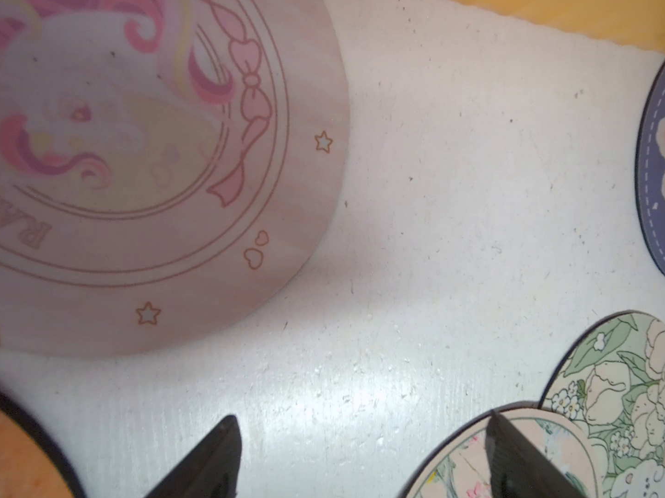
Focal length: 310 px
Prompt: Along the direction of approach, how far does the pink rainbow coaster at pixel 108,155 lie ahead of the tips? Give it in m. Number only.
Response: 0.052

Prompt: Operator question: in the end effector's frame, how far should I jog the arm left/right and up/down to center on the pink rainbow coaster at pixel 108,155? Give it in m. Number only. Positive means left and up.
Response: 0.089, 0.070

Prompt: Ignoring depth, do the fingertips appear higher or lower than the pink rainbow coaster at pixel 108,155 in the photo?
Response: lower

